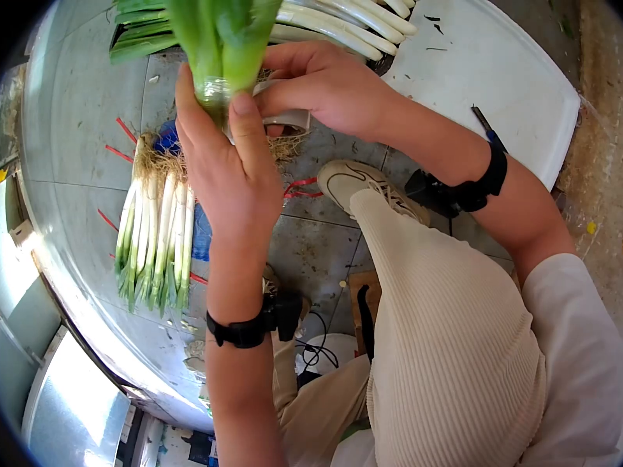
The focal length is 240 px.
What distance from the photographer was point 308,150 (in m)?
0.49

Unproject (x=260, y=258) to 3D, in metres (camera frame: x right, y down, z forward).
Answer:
(-0.046, 0.022, 0.211)

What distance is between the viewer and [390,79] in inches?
14.96

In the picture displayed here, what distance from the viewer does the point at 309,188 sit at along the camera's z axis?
529 millimetres

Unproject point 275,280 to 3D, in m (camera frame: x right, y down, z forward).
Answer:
(-0.102, 0.131, 0.659)

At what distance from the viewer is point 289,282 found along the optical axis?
66.7 centimetres

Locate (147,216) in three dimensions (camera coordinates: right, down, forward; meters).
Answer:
(-0.421, -0.047, 0.509)

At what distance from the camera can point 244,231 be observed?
0.19m

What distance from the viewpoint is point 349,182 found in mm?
465

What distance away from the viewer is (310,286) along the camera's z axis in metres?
0.67

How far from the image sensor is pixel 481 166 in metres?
0.16

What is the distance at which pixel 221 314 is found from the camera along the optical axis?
8.59 inches
